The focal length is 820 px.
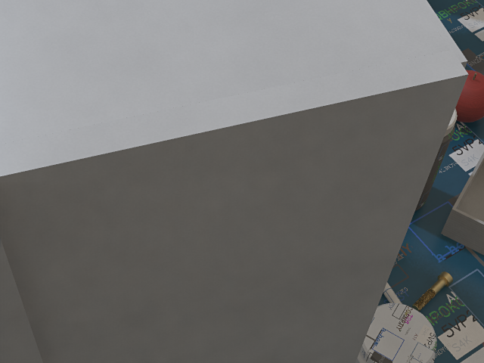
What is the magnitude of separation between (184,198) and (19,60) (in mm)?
83

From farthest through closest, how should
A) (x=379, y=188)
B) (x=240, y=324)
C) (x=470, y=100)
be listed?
(x=470, y=100)
(x=240, y=324)
(x=379, y=188)

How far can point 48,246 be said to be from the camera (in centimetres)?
32.4

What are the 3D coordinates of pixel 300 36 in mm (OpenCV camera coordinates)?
(24, -59, 331)

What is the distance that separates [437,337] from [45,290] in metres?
0.612

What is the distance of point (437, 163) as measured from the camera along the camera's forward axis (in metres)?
0.896

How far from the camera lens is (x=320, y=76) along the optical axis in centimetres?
31.9

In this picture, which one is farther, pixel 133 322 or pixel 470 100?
pixel 470 100

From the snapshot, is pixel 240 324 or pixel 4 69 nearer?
pixel 4 69

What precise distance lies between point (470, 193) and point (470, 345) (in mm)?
202

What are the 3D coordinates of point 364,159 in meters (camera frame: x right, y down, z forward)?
(0.052, -0.009, 0.348)

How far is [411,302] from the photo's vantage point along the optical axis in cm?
89.7

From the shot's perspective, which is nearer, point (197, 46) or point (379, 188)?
point (197, 46)

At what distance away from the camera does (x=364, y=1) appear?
1.136 ft

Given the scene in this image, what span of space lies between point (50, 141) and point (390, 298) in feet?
2.147

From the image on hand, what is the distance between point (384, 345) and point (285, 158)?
450 mm

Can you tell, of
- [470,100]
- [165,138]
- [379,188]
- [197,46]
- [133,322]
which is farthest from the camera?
[470,100]

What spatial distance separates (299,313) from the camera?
0.451m

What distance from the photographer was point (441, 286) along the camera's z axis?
898 mm

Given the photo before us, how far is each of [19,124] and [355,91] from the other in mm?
126

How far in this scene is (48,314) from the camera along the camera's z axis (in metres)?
0.365

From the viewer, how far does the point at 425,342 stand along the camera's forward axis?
2.427ft

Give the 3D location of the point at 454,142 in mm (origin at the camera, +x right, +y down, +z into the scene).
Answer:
(269, -49, 1037)
